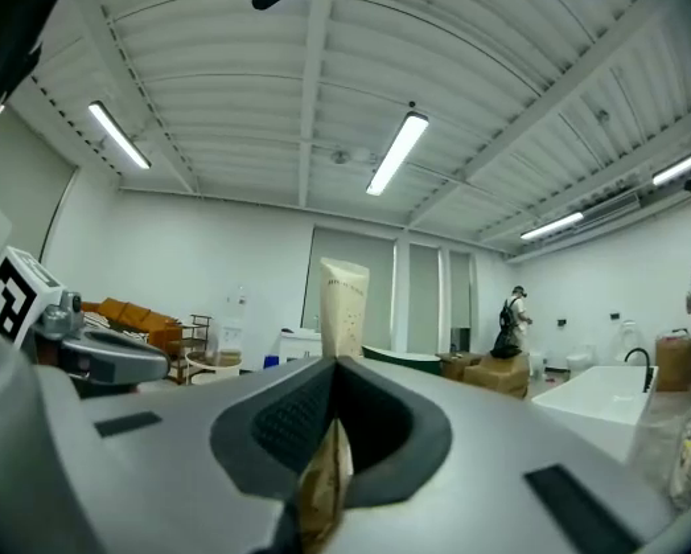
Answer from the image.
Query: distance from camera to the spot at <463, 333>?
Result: I'd estimate 158.9 inches.
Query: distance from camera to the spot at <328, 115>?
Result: I'd estimate 63.7 inches.
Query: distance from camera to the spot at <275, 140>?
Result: I'd estimate 77.7 inches.
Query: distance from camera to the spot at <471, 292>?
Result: I'd estimate 163.8 inches.
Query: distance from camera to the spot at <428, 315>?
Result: I'd estimate 147.8 inches.
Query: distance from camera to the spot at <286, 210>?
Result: I'd estimate 130.7 inches.
